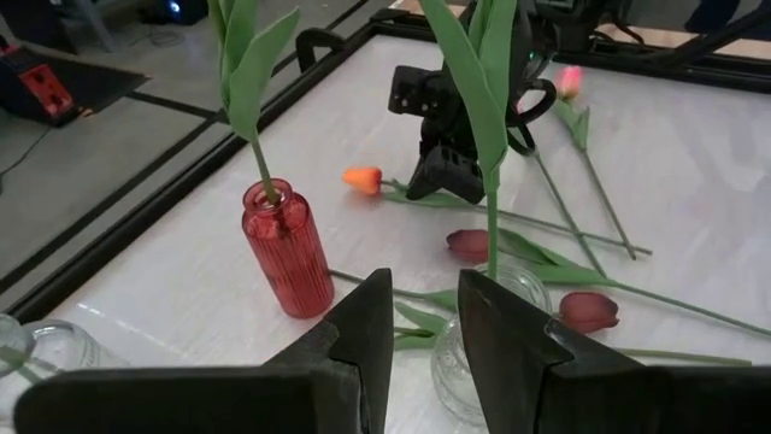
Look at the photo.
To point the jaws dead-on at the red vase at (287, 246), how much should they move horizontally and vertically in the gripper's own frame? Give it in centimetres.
8.6 centimeters to the left, 6.1 centimeters down
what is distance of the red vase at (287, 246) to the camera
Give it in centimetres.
28.8 centimeters
